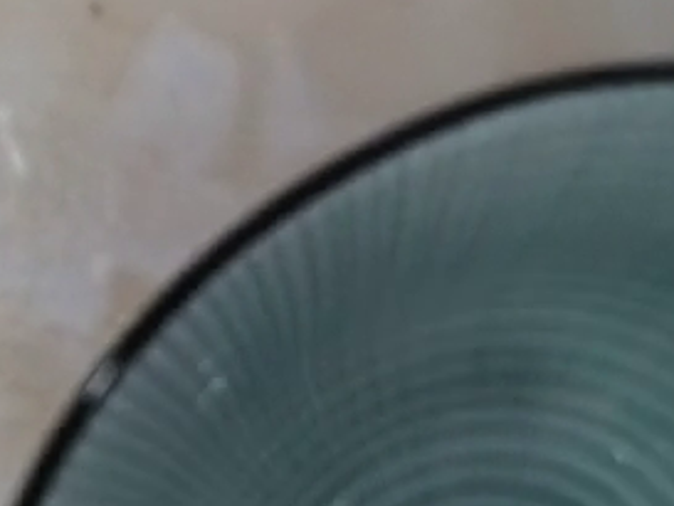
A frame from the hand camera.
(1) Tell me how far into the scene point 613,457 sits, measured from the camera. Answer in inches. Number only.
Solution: 5.1
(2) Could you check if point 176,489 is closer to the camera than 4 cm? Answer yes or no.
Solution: No.
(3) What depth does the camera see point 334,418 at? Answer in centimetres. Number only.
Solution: 11.8
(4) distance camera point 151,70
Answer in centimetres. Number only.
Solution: 14.4
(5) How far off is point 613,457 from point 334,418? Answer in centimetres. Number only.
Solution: 3.2
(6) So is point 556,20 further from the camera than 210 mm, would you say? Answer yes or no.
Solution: No.
